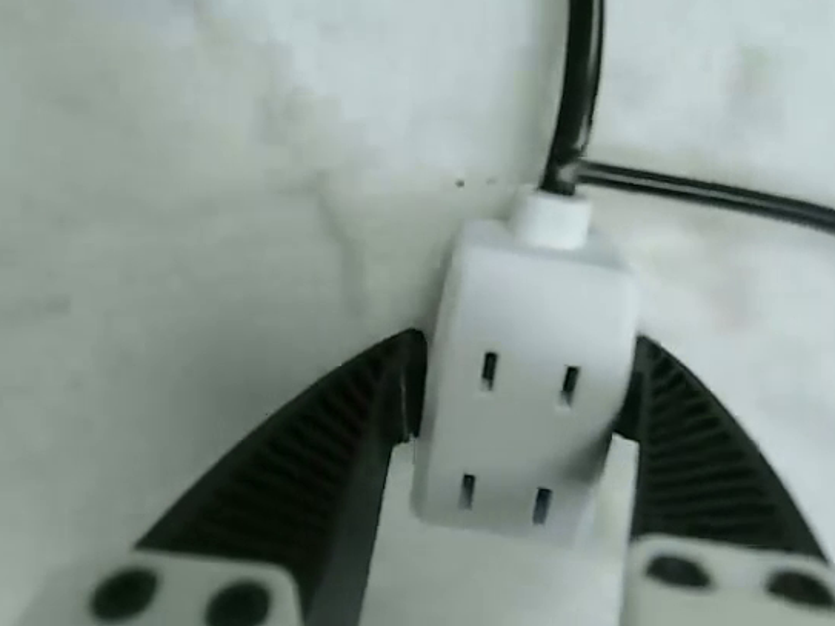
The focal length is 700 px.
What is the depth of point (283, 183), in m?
0.136
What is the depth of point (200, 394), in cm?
15.4
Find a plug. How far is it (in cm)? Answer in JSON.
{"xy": [537, 314], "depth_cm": 11.8}
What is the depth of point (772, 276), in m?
0.134
